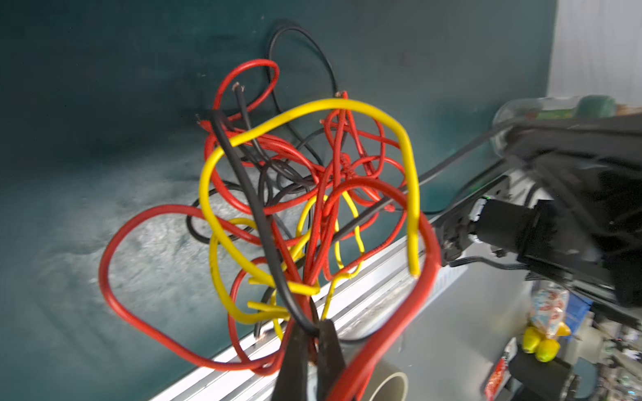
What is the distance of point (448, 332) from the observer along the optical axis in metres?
0.480

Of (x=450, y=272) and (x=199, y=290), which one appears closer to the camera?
(x=199, y=290)

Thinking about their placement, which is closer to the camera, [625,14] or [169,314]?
[169,314]

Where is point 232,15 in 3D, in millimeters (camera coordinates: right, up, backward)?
(-59, 114, -173)

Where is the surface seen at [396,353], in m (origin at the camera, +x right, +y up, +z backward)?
(0.101, -0.194, -0.394)

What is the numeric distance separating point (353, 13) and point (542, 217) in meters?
0.324

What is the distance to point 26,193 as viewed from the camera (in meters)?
0.135

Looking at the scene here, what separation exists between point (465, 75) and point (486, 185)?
17.5cm

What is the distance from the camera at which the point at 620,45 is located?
18.39 inches

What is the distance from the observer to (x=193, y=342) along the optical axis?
0.697ft

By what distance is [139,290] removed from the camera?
0.180 meters

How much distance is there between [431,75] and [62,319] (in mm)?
370

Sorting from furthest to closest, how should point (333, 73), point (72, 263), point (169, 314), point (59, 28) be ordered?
point (333, 73) → point (169, 314) → point (72, 263) → point (59, 28)

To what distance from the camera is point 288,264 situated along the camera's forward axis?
10.1 cm

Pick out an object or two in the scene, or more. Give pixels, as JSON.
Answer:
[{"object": "black cable", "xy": [255, 210]}]

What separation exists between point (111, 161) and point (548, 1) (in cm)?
62.6

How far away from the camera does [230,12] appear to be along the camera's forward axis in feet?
0.563

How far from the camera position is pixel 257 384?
0.261 m
